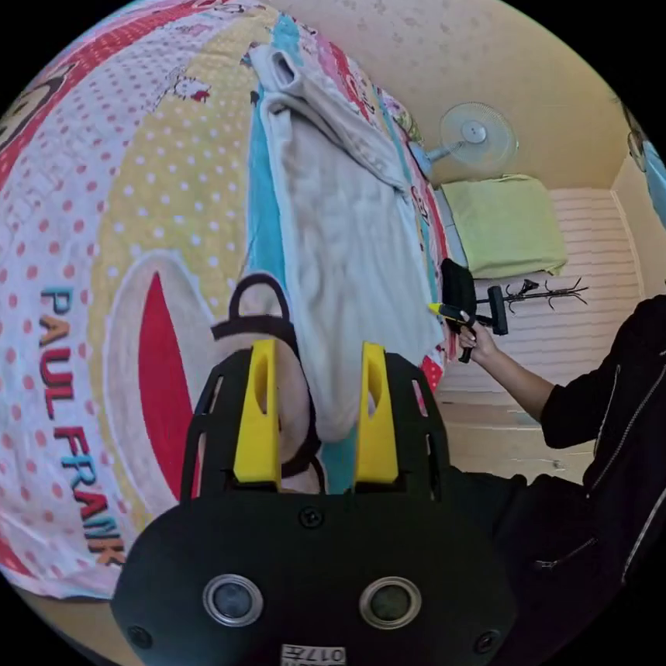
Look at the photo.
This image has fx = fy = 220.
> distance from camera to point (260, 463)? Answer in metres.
It's 0.061 m away.
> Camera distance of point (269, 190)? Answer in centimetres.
Point (269, 190) sits about 17.1 cm away.
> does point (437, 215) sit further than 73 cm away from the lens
yes
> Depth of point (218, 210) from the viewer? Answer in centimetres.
I'd say 13.1 cm.
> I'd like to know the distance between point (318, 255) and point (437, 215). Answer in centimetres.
approx 110.5 cm
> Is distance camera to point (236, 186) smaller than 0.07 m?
no
